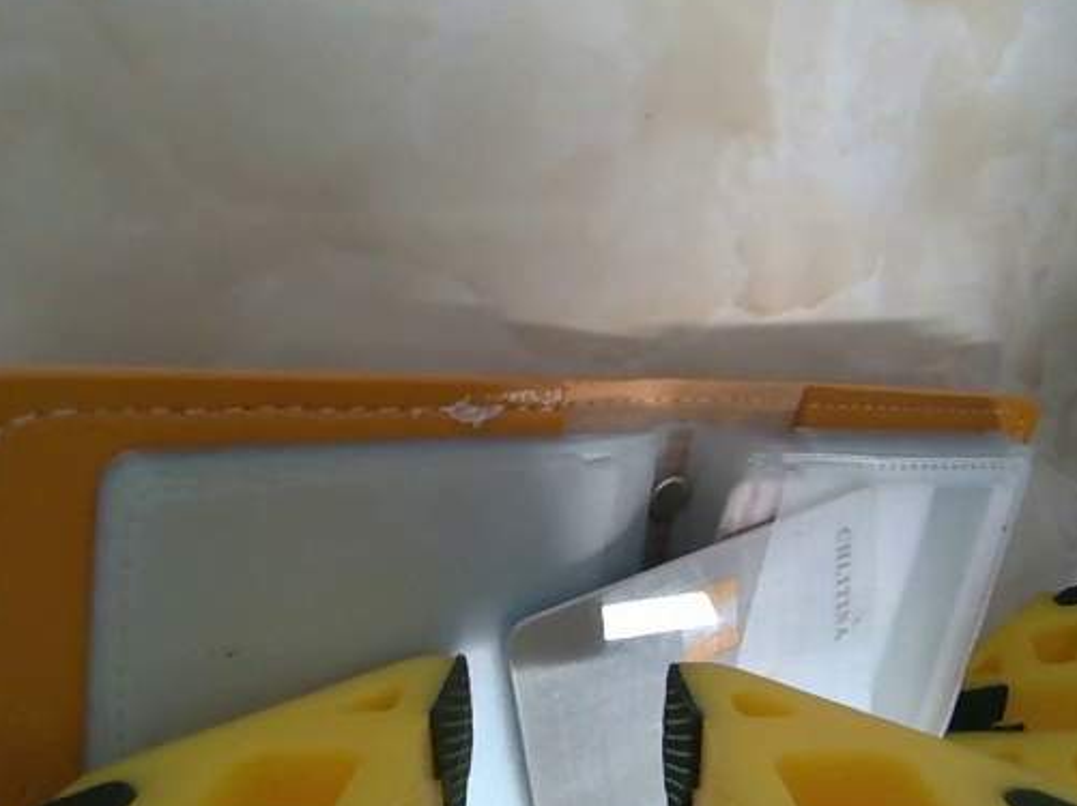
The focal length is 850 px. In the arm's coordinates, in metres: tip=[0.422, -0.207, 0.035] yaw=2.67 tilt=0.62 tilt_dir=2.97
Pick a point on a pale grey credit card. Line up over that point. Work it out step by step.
Pale grey credit card: at (590, 731)
Spot straight below the gripper: (552, 684)
Offset right in the picture ≈ 0.005 m
Offset up in the picture ≈ -0.008 m
Picture right, in the arm's axes = (cos(yaw), sin(yaw)) = (cos(2.67), sin(2.67)) = (-0.891, 0.454)
Picture up, in the arm's axes = (-sin(yaw), cos(yaw)) = (-0.454, -0.891)
Move = offset right · picture right + offset up · picture up = 0.005 · (-0.891, 0.454) + (-0.008) · (-0.454, -0.891) = (-0.001, 0.009) m
Target = tip + move = (0.422, -0.207) + (-0.001, 0.009) = (0.421, -0.198) m
Distance to move = √((-0.001)² + 0.009²) = 0.009 m
Lined up to begin with (within 0.02 m)? 0.009 < 0.02, so yes
